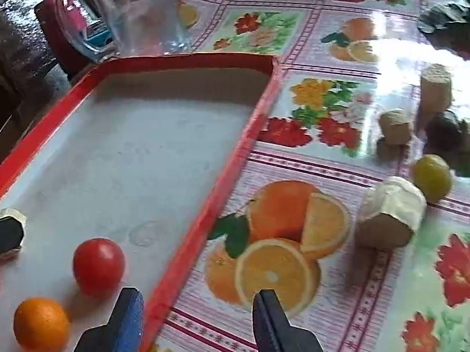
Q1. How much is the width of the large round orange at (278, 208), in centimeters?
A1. My estimate is 3.6 centimeters.

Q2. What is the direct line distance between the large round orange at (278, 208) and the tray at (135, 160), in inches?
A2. About 4.8 inches.

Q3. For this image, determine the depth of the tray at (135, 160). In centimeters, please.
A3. Somewhere near 27.9 centimeters.

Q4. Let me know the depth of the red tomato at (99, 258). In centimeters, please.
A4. Estimated at 19.3 centimeters.

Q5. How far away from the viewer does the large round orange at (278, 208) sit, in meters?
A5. The depth is 0.213 meters.

